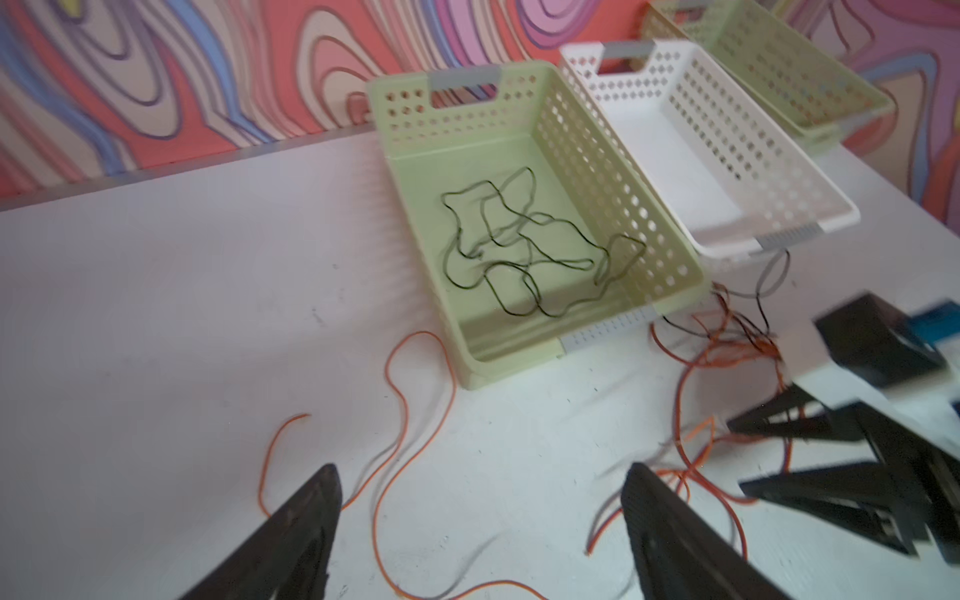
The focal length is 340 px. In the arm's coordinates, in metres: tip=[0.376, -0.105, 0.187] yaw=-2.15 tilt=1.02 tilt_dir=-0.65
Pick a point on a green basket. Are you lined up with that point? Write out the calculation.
Green basket: pixel (455, 146)
Going straight down, the gripper lands at: (451, 504)
Error right in the image ≈ -0.010 m
Error up in the image ≈ 0.351 m
Image right, in the arm's axes = (cos(yaw), sin(yaw)) = (cos(-2.15), sin(-2.15)) = (-0.547, -0.837)
Image up, in the arm's axes = (-sin(yaw), cos(yaw)) = (0.837, -0.547)
Move = error right × image right + error up × image up = -0.010 × (-0.547, -0.837) + 0.351 × (0.837, -0.547) = (0.299, -0.184) m
Target = tip + move = (0.376, -0.105) + (0.299, -0.184) = (0.675, -0.289) m
Length of the move = √(0.299² + (-0.184)²) = 0.351 m
Lined up (within 0.02 m)? 0.351 ≥ 0.02, so no
